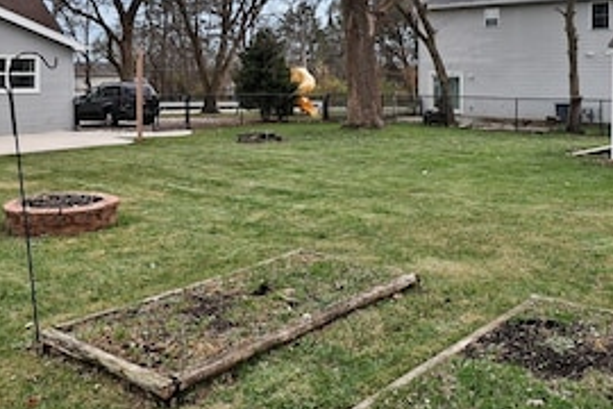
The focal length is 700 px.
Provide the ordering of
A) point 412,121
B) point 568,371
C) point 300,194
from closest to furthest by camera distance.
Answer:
point 568,371 → point 300,194 → point 412,121

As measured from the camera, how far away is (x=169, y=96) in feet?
102

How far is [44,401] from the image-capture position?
3409 millimetres

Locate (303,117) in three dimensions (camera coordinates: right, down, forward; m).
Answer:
(-0.12, -3.09, 23.89)

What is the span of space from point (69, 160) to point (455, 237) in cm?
800

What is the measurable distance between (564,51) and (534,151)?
11065 mm

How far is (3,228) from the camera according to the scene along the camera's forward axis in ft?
22.6

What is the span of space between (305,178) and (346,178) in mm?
590

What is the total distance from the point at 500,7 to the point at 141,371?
2392 cm

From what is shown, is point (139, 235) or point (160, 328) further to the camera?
point (139, 235)

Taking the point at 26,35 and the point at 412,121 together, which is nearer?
the point at 26,35

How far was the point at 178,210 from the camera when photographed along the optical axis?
25.7 feet

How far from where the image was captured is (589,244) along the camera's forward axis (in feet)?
20.7

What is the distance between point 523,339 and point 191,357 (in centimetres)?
179

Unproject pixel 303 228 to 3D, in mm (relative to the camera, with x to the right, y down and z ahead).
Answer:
(-35, 199, 6902)

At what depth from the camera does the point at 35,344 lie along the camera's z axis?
4037mm

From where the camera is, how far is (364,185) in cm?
952

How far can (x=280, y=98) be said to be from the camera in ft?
70.2

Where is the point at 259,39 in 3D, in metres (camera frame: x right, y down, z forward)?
(-1.44, -5.13, 21.07)

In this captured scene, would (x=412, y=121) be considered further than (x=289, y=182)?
Yes

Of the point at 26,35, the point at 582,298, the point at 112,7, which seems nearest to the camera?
the point at 582,298

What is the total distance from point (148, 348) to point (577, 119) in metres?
16.8

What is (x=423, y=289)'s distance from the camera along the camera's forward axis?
5001 millimetres
